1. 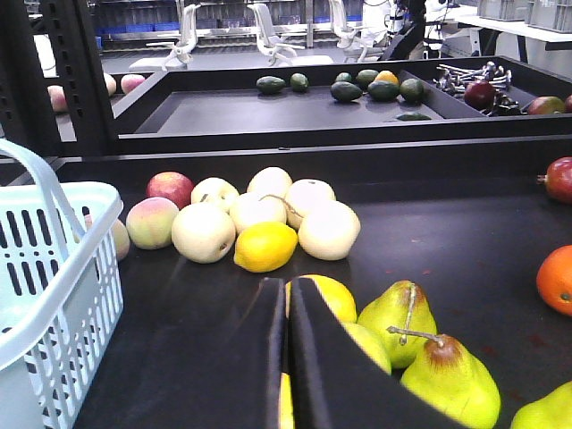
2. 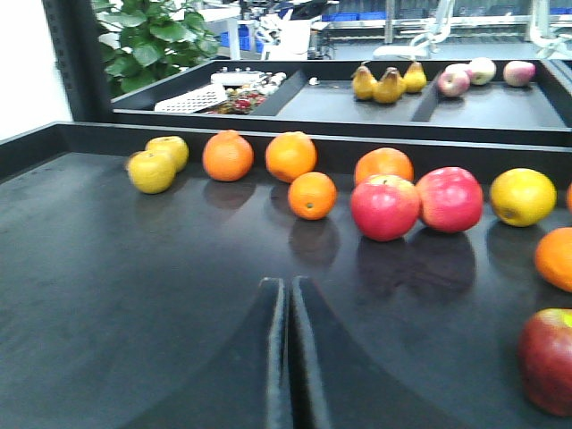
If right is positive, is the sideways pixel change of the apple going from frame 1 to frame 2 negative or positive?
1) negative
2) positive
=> 2
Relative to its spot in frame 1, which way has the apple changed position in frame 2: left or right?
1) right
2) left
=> 1
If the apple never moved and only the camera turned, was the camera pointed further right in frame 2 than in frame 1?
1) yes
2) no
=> 2
